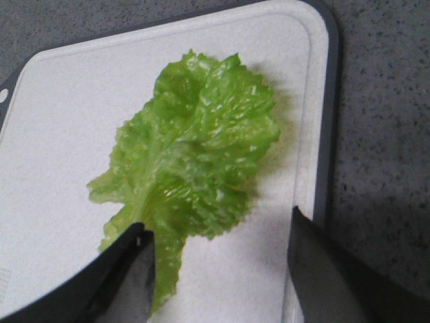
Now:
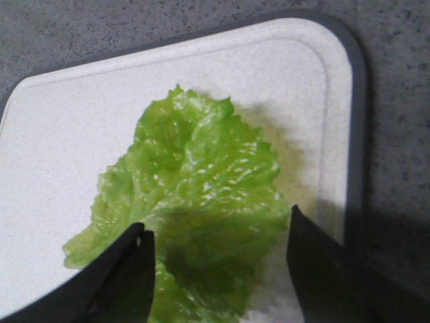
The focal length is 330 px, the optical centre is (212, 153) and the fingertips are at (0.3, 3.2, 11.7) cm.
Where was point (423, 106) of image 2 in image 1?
[378, 62]
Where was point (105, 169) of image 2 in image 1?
[122, 124]
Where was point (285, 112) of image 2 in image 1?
[278, 69]
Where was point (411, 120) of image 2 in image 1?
[369, 72]
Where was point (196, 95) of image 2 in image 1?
[206, 58]
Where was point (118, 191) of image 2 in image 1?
[135, 139]
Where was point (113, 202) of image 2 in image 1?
[131, 148]
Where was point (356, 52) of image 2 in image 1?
[332, 24]
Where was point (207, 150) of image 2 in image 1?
[218, 93]
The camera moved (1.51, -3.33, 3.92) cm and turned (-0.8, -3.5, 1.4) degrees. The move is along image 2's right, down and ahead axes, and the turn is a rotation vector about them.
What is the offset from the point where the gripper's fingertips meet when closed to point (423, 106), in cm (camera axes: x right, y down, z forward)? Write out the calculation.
In image 1: (378, 62)
Lens distortion: small
Corrected for the turn = (378, 62) rotated by (0.8, 3.5, -1.4) degrees = (402, 49)
Parallax in y = 49 - 106 = -57 px
Pixels from centre = 49 - 153 = -104 px
Depth = (focal length * move down - pixels from centre * move ahead) / parallax = (330 * (-3.33) - (-104) * 3.92) / (-57) = (-1098.9 - (-407.68)) / (-57) = -691.22 / (-57) = 12.1 cm
Right of the camera = (x - centre x) * depth / focal length = (423 - 212) * 12.1 / 330 = 7.7 cm
Down from the camera = (y - centre y) * depth / focal length = (106 - 153) * 12.1 / 330 = -1.7 cm
Offset = (right, down, depth) - fingertips = (7.7, -1.7, 12.1) - (0.3, 3.2, 11.7) = (7.4, -4.9, 0.4) cm
Would the fingertips close on that exact spot? no
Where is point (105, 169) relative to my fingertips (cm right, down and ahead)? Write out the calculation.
In image 1: (122, 124)
Lens distortion: small
Corrected for the turn = (122, 124) rotated by (0.8, 3.5, -1.4) degrees = (143, 122)
Parallax in y = 122 - 169 = -47 px
Pixels from centre = 122 - 153 = -31 px
Depth = (focal length * move down - pixels from centre * move ahead) / parallax = (330 * (-3.33) - (-31) * 3.92) / (-47) = (-1098.9 - (-121.52)) / (-47) = -977.38 / (-47) = 20.8 cm
Right of the camera = (x - centre x) * depth / focal length = (105 - 212) * 20.8 / 330 = -6.7 cm
Down from the camera = (y - centre y) * depth / focal length = (169 - 153) * 20.8 / 330 = 1.0 cm
Offset = (right, down, depth) - fingertips = (-6.7, 1.0, 20.8) - (0.3, 3.2, 11.7) = (-7.0, -2.2, 9.1) cm
Would the fingertips close on that exact spot? no
